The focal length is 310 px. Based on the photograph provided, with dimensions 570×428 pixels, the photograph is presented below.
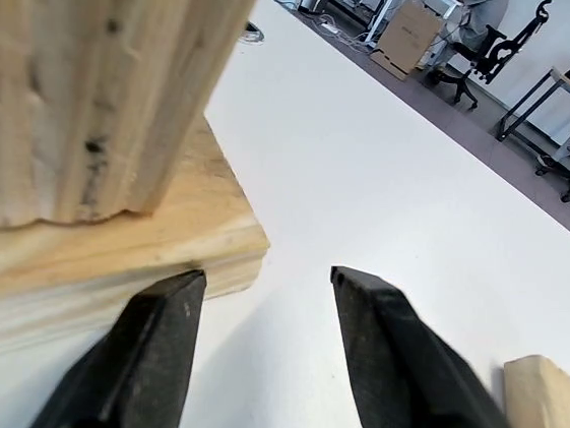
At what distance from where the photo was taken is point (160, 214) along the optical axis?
0.096 m

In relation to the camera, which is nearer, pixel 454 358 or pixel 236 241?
pixel 454 358

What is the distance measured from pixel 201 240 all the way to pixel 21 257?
0.045m

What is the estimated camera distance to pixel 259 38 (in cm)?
29.6

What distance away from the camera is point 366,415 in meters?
0.069

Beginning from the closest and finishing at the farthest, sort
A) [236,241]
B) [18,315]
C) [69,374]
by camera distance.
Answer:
1. [69,374]
2. [18,315]
3. [236,241]

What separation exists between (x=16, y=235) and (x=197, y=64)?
6.2 centimetres

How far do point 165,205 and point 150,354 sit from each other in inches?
2.08

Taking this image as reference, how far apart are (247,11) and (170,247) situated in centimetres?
6.2

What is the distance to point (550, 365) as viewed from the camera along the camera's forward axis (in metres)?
0.130

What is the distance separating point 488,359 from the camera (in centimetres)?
14.8

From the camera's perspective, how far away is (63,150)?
0.220 feet

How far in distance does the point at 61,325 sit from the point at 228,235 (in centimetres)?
5.4

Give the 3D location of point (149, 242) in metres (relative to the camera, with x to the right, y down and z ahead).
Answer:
(-0.039, 0.008, 0.088)

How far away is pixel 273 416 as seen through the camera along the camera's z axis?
94 millimetres

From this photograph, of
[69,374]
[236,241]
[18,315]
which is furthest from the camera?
[236,241]

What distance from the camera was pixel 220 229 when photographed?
0.102 meters

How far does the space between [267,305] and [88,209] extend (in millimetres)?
69

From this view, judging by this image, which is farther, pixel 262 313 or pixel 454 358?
pixel 262 313

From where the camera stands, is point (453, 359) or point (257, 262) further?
point (257, 262)

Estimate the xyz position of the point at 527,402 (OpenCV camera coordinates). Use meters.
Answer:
(0.100, 0.077, 0.122)

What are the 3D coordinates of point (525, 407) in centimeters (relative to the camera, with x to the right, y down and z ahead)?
(9.9, 7.9, 12.1)

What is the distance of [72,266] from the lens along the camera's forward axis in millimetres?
76
